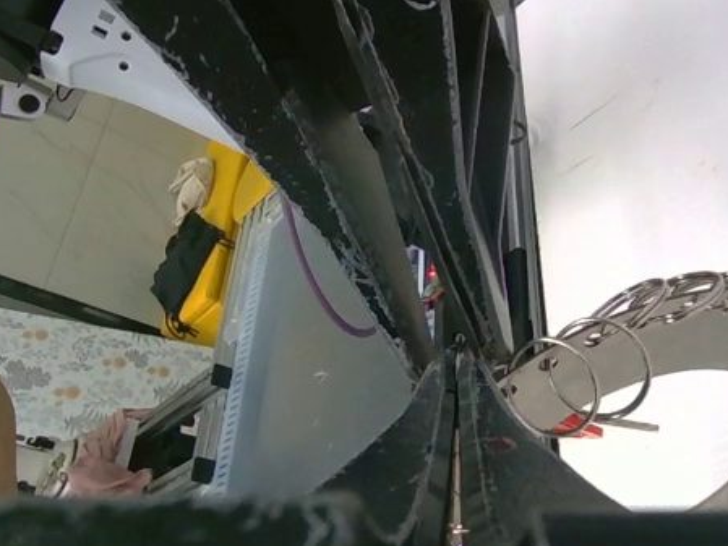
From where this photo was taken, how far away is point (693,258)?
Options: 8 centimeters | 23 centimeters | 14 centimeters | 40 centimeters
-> 40 centimeters
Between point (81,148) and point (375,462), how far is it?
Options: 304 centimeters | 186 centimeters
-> 304 centimeters
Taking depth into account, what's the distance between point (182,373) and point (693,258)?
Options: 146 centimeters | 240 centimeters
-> 240 centimeters
